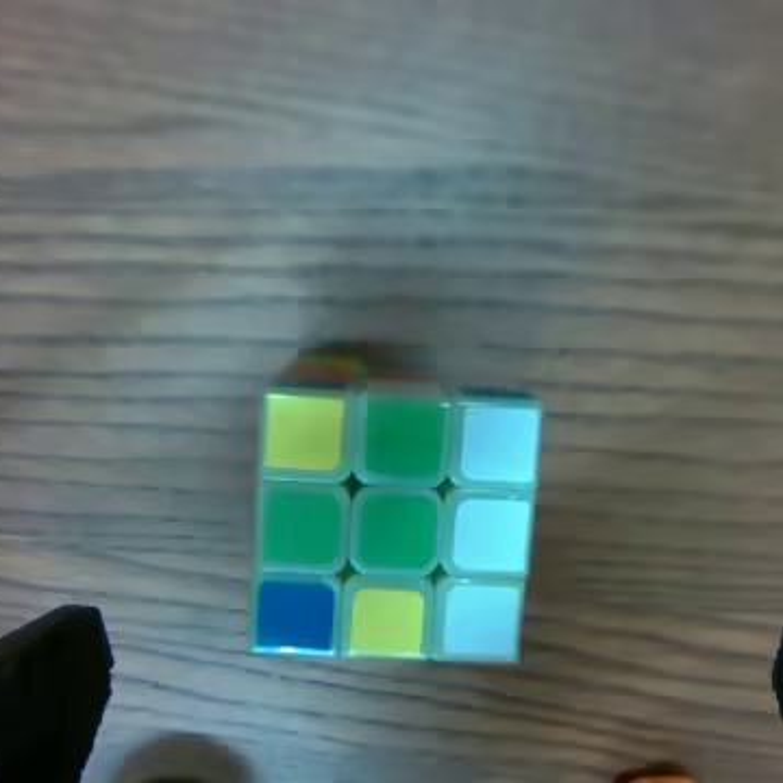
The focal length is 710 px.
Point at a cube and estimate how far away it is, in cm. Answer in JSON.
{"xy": [477, 618], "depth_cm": 14.8}
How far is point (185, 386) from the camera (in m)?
0.19
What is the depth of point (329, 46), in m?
0.19
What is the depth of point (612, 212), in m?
0.20
